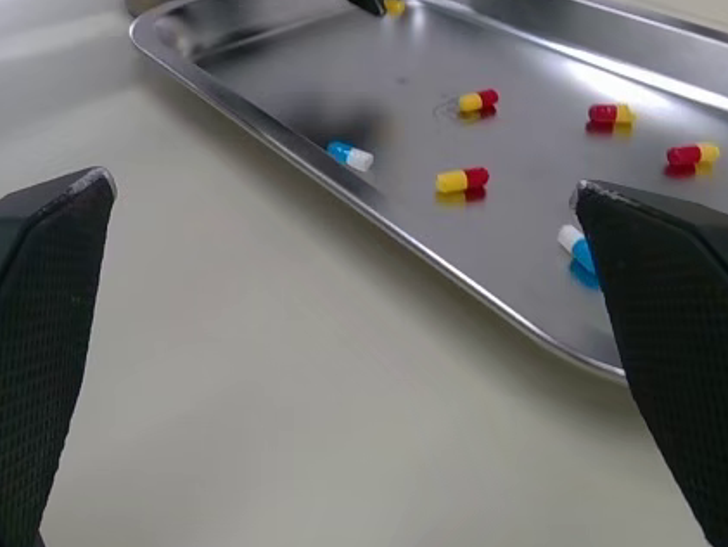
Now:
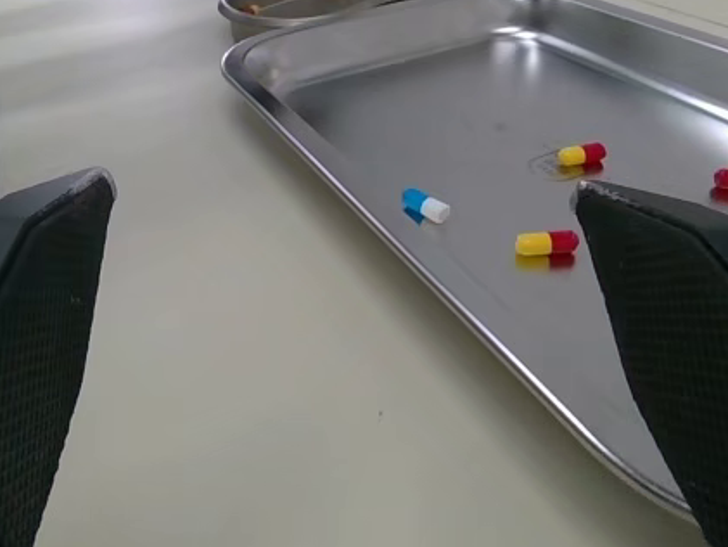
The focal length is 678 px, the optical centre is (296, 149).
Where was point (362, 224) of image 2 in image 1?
[294, 178]
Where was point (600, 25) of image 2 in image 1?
out of view
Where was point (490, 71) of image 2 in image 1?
[381, 31]
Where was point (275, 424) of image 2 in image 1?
[253, 364]
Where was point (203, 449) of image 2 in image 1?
[189, 395]
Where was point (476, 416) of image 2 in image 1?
[428, 331]
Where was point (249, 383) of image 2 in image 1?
[220, 331]
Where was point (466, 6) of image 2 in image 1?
out of view
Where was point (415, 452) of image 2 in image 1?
[383, 368]
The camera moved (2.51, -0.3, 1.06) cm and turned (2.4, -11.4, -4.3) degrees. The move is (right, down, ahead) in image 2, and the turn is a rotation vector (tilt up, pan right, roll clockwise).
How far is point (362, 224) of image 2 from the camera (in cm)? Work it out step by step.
In image 1: (294, 178)
Lens distortion: small
Without the rotation = (294, 178) rotated by (-2.4, 11.4, 4.3) degrees = (427, 212)
Shift in x = 427 - 362 = 65 px
Pixels from centre = 427 - 296 = 131 px
Depth = (focal length * move right - pixels from centre * move ahead) / shift = (678 * 2.51 - 131 * 1.06) / 65 = (1701.78 - 138.86) / 65 = 1562.92 / 65 = 24.0 cm
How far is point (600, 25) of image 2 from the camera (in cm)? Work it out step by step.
In image 1: out of view, so can't triangulate
Depth by eye ~ 34.4 cm
